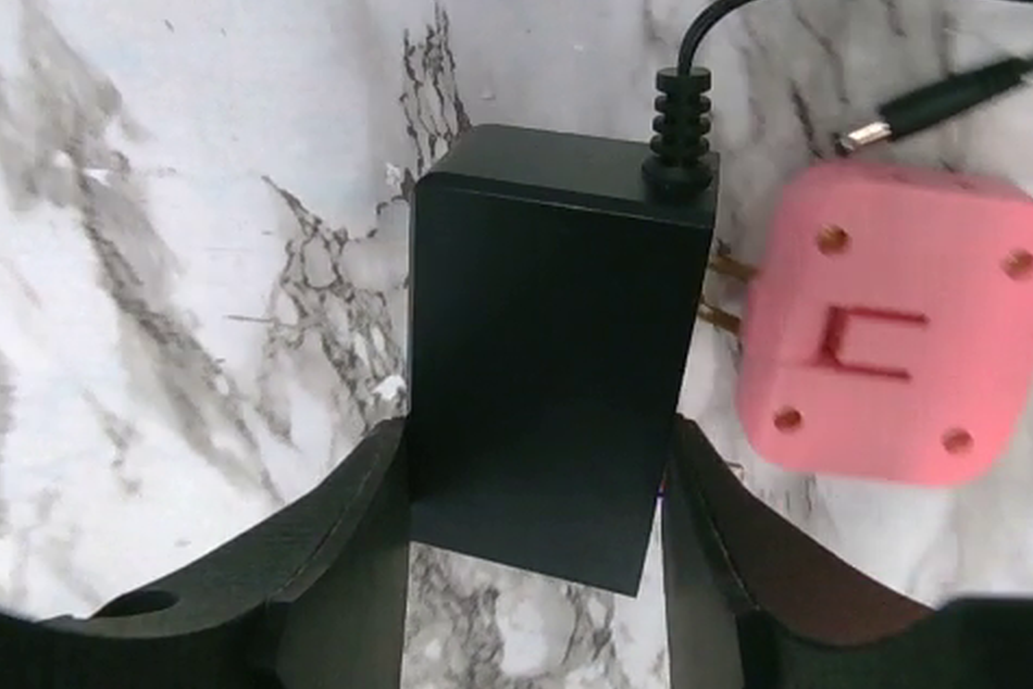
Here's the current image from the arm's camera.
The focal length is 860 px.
Input: If the arm is centered on the pink square socket block located at x=901, y=327 and needs to be centered on the black adapter plug located at x=544, y=337, does it move right or left in the camera view?
Output: Left
Input: After a horizontal flip of the picture, would the black adapter plug located at x=544, y=337 sit further to the left or right than the pink square socket block located at x=901, y=327?
Output: Right
